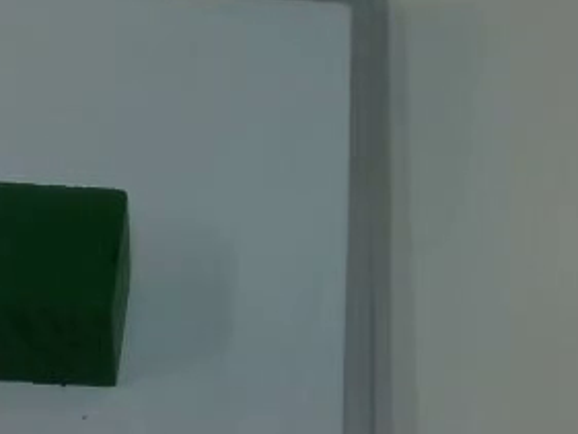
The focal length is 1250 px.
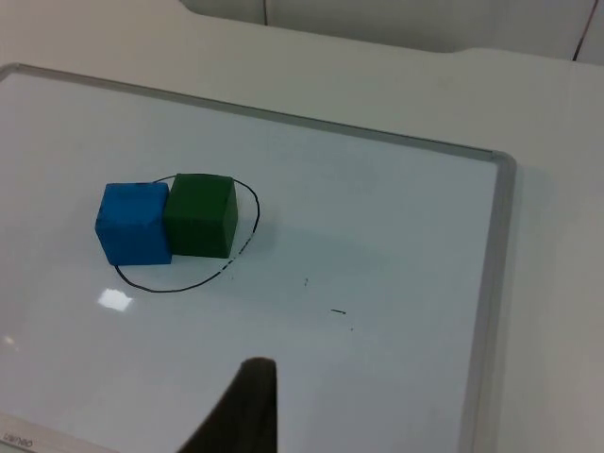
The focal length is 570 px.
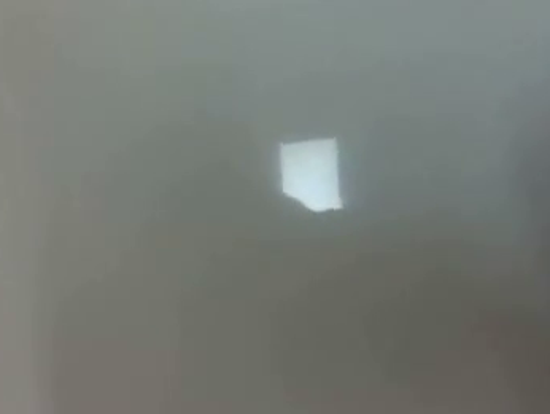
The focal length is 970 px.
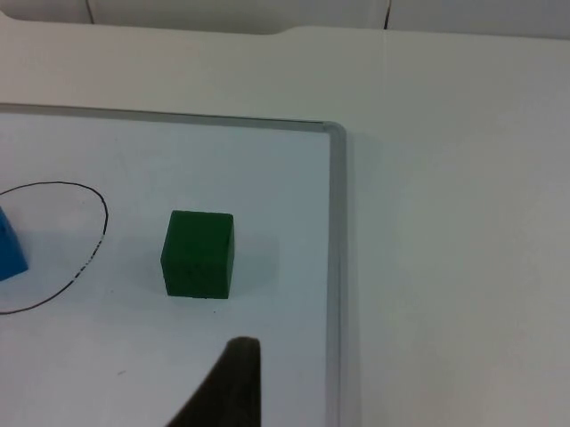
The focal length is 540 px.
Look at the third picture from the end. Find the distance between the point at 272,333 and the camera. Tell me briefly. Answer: Approximately 43.5 cm.
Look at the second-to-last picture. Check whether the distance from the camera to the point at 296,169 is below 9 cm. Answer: nope
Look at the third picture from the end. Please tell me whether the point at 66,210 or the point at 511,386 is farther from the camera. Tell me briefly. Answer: The point at 66,210.
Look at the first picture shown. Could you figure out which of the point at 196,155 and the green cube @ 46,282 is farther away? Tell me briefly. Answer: The point at 196,155 is deeper.
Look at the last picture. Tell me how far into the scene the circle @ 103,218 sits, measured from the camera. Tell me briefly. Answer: It's roughly 48.8 cm from the lens.
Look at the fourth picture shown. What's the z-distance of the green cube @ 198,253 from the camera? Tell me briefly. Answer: It's about 39.8 cm away.
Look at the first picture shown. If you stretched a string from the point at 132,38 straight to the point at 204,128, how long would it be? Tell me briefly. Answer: roughly 6.5 cm
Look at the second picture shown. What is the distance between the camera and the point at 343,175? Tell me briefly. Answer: Around 55.4 cm.
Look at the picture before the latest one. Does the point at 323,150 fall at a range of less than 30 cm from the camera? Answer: yep
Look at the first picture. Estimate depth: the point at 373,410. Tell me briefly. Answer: About 43.1 cm from the camera.
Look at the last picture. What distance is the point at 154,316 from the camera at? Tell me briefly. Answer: Close to 42.3 cm.
